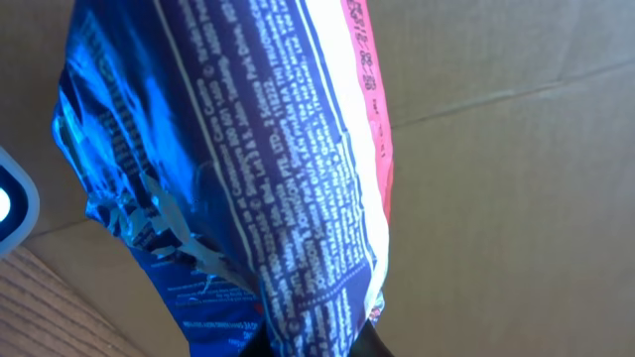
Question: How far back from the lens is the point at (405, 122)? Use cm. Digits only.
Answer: 24.0

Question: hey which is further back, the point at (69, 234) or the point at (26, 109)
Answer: point at (69, 234)

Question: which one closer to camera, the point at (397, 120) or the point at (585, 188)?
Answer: point at (397, 120)

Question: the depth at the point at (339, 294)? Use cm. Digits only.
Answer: 6.6

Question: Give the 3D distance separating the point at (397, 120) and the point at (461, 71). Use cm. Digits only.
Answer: 5.4

